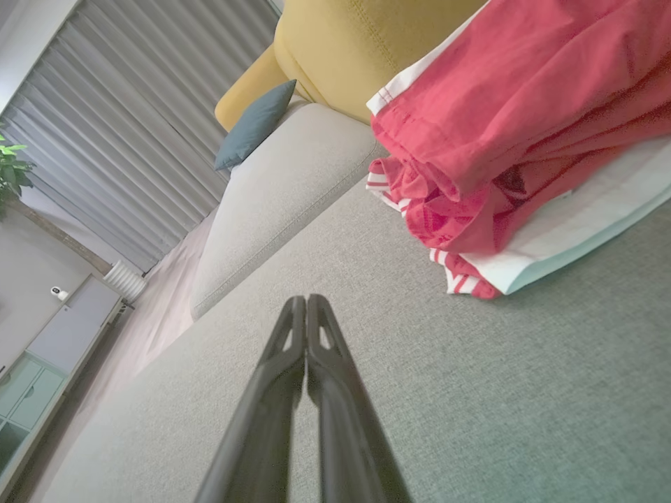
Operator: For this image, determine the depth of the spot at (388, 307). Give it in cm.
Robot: 22.8
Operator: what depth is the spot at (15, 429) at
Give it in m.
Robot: 1.646
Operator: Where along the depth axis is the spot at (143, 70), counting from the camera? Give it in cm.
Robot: 318.6
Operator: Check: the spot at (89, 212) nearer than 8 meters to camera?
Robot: yes
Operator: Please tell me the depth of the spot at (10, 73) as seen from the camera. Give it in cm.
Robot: 286.0
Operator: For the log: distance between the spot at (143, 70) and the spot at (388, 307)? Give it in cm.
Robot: 389.7
